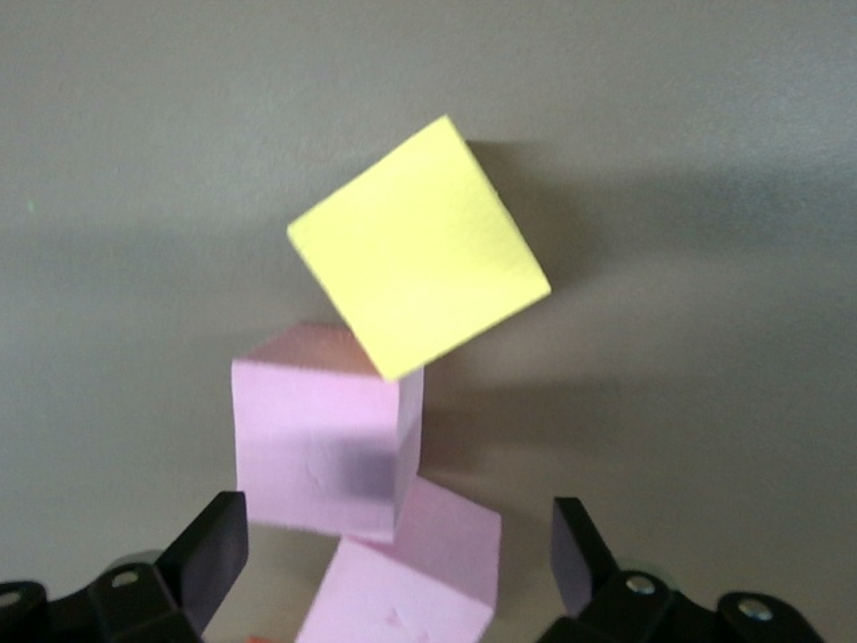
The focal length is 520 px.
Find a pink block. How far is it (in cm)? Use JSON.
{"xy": [328, 432], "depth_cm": 17.8}
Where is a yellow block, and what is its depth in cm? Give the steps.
Pixel: (415, 248)
Edge pixels: (365, 171), (468, 338)
Span in the image = sqrt((468 - 365)^2 + (338 - 171)^2) = 196 px
True span: about 5.8 cm
Depth = focal length * true span / span in the image = 520 * 5.8 / 196 = 15.4 cm
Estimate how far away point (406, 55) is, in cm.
20.0
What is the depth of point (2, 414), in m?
0.270
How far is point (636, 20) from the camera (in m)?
0.187
